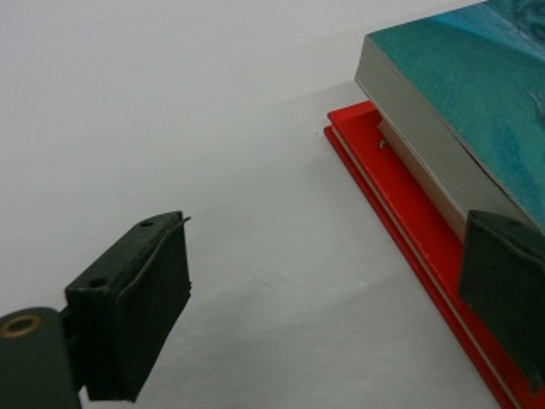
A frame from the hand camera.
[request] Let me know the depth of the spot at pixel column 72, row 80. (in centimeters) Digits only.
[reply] 18.3
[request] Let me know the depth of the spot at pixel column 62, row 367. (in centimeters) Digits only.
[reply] 5.4
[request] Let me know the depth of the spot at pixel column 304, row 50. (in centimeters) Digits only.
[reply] 18.9
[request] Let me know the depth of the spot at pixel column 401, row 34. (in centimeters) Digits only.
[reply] 11.9
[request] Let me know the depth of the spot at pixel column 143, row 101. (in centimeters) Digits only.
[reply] 17.4
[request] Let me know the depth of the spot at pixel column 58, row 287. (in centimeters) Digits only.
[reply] 12.9
